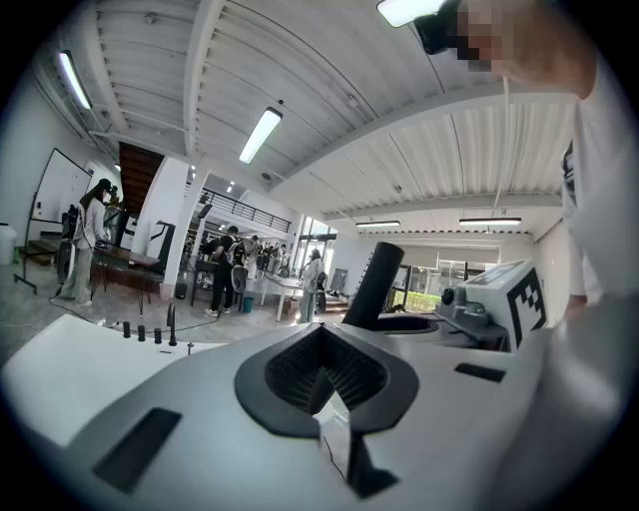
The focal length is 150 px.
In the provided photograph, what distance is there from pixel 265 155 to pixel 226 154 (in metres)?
0.824

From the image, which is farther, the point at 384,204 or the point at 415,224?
the point at 415,224

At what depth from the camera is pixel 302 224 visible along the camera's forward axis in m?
5.537

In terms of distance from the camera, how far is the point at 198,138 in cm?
177.1

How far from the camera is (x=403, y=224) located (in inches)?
148.56

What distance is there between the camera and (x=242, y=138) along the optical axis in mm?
1825

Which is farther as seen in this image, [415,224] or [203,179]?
[415,224]

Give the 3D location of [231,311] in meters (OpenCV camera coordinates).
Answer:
(-1.619, 1.147, 2.440)

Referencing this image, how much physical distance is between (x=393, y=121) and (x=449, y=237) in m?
3.737

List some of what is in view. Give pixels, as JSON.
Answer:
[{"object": "bathtub", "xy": [60, 374]}]

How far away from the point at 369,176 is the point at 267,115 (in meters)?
1.713

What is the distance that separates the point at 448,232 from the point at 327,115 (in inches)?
162.33

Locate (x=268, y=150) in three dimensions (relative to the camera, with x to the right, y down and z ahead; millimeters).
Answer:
(-802, -1564, 2059)

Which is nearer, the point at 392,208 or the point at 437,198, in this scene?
the point at 437,198

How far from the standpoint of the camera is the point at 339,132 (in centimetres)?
152.3

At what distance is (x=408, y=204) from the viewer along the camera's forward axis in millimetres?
2632

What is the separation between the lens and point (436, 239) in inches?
141.00

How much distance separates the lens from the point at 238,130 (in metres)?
1.661
